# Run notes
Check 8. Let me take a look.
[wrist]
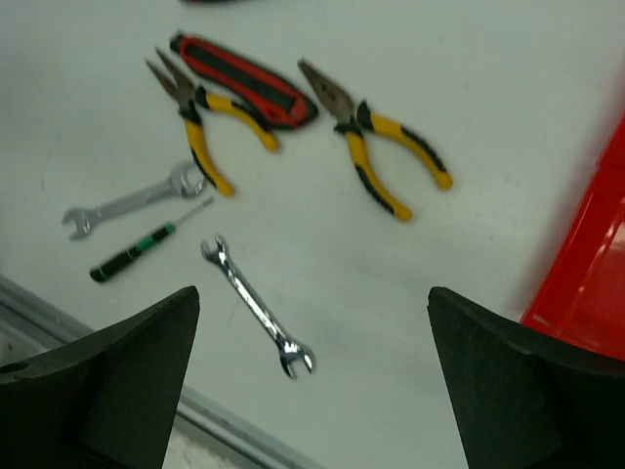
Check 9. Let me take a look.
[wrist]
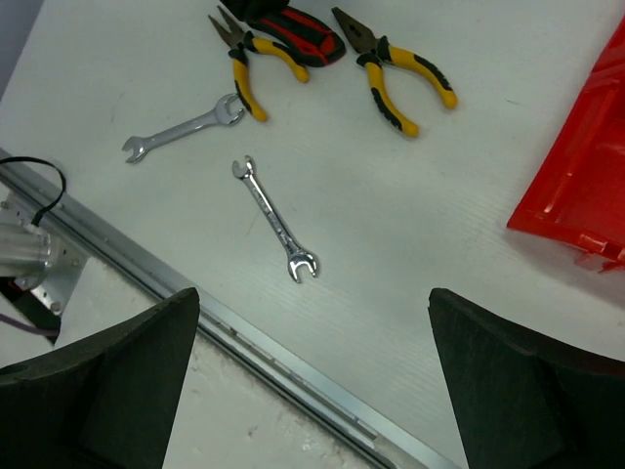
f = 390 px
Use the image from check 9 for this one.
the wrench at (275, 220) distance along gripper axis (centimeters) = 18
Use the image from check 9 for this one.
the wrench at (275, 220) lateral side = left
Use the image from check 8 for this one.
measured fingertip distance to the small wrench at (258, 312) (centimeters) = 20
